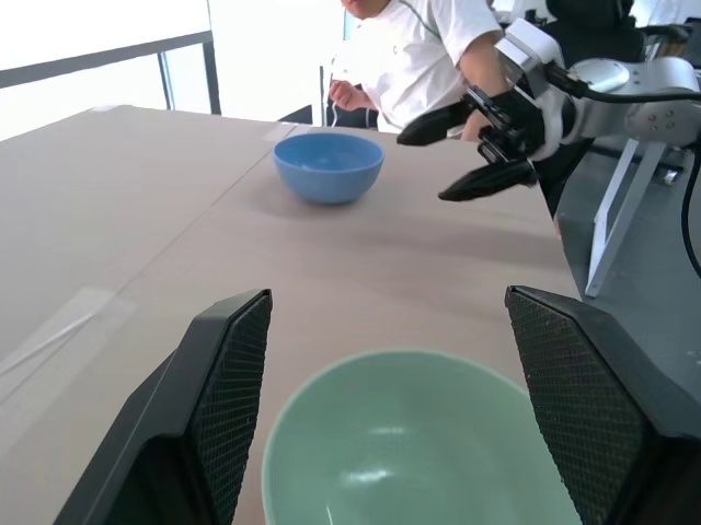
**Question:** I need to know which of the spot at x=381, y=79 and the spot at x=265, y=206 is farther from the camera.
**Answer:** The spot at x=381, y=79.

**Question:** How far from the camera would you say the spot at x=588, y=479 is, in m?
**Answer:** Approximately 0.069 m.

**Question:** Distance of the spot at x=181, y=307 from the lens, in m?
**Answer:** Approximately 0.347 m.

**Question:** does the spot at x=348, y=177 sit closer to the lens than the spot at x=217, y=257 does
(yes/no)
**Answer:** No.

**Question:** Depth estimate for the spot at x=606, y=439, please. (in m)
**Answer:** Approximately 0.064 m.

